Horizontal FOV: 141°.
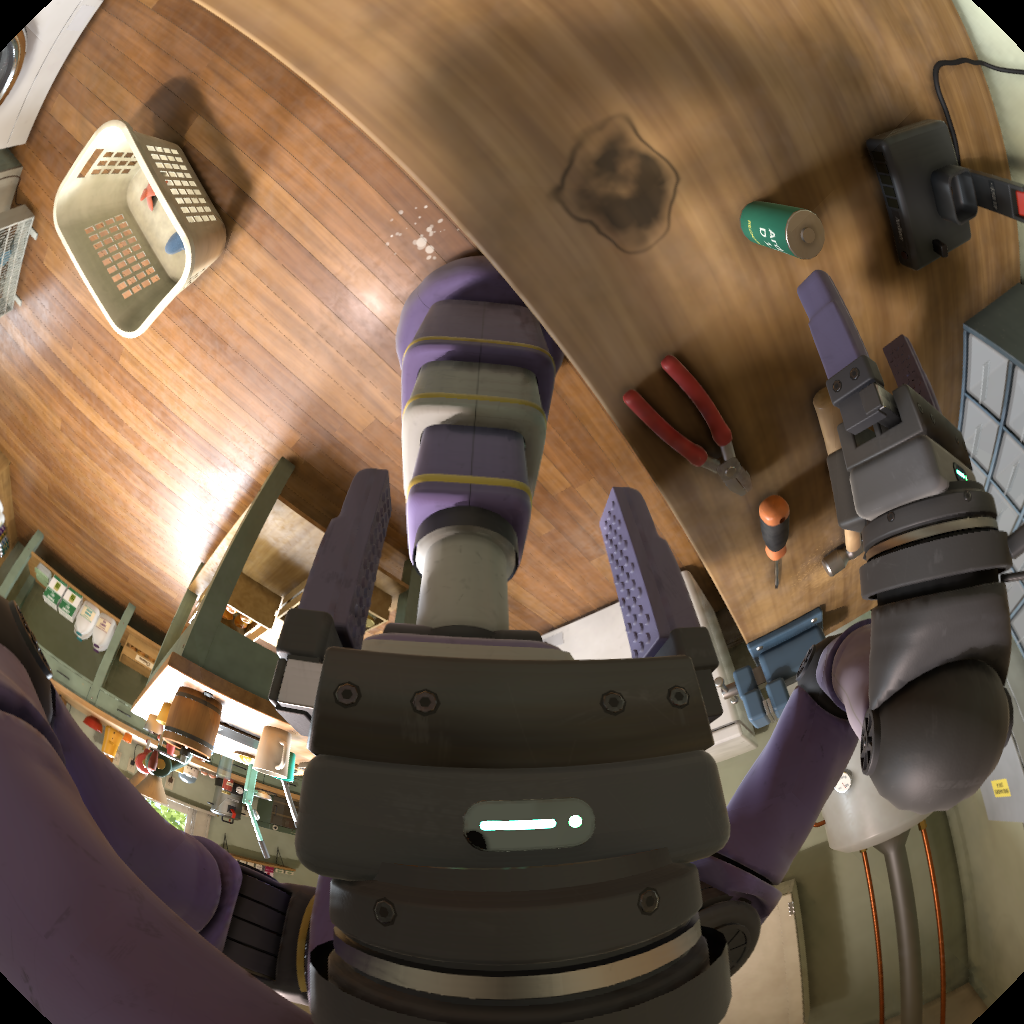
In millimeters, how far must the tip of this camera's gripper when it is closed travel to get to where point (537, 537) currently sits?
1537

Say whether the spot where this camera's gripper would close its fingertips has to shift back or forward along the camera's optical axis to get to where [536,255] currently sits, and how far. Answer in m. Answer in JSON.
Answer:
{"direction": "forward", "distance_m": 0.105}

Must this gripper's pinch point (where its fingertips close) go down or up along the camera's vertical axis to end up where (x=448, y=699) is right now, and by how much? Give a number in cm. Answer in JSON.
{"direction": "down", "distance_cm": 3.5}

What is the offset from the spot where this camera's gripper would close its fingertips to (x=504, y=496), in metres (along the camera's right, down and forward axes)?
(-0.004, -0.012, 0.318)

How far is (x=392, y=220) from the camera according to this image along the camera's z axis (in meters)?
0.853

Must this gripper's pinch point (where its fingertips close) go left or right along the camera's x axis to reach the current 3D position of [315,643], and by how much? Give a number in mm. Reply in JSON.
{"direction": "left", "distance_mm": 35}

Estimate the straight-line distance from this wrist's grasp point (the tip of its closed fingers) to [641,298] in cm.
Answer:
21.4

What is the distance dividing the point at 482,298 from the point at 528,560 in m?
1.147

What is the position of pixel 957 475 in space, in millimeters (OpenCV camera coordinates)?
(163, -13, 88)

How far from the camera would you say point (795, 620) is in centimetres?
58.0

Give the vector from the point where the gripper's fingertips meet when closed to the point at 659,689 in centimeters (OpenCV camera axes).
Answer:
(3.0, 3.7, -6.3)

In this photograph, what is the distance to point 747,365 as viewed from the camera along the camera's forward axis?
0.945 feet

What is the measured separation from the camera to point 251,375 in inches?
43.69

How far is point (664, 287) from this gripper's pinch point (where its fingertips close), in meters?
0.223

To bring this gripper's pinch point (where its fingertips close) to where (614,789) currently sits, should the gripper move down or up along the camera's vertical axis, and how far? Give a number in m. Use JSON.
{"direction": "down", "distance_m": 0.047}

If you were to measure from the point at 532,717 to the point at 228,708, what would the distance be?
1.180 meters

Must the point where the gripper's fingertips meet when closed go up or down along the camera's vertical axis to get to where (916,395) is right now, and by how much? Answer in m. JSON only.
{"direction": "up", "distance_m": 0.037}

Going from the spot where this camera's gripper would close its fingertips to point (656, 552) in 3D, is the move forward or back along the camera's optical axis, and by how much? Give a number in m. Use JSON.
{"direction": "back", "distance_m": 0.023}

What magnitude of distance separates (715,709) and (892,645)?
0.089 meters

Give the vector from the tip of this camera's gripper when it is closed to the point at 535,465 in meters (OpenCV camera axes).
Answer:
(0.037, -0.062, 0.461)
